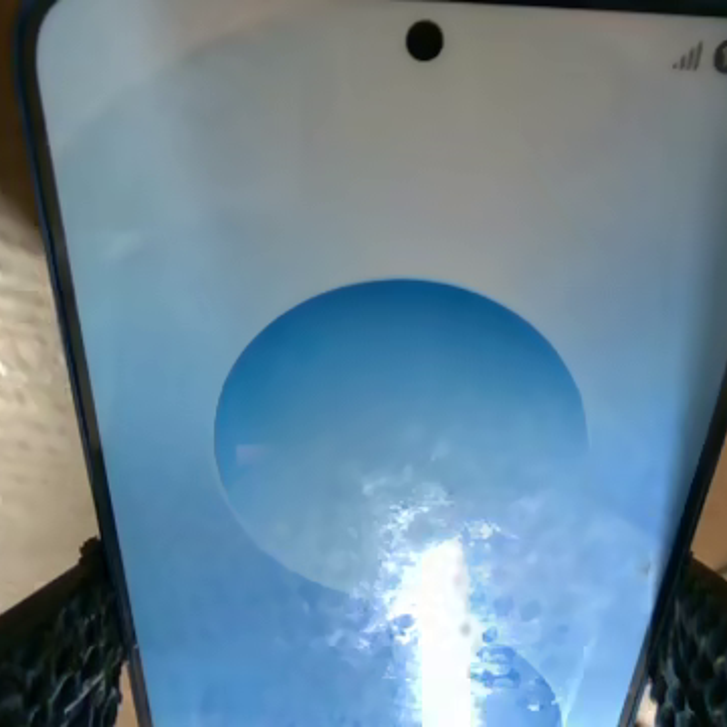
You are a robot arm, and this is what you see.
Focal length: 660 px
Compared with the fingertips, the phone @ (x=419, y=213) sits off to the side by 0.3 centimeters to the right.
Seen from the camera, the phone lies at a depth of 6.6 centimeters.
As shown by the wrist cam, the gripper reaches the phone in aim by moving up.
